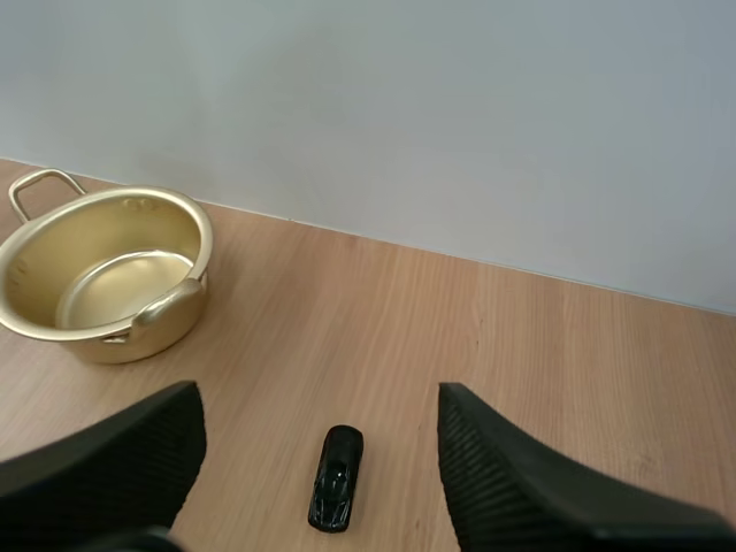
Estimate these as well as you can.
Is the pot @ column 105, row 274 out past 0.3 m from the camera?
Yes
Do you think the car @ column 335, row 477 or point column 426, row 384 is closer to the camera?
The car @ column 335, row 477
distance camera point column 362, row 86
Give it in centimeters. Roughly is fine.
35 cm
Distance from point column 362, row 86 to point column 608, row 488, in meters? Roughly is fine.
0.34 m
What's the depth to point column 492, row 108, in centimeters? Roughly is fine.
33 cm
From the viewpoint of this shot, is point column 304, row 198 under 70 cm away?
Yes
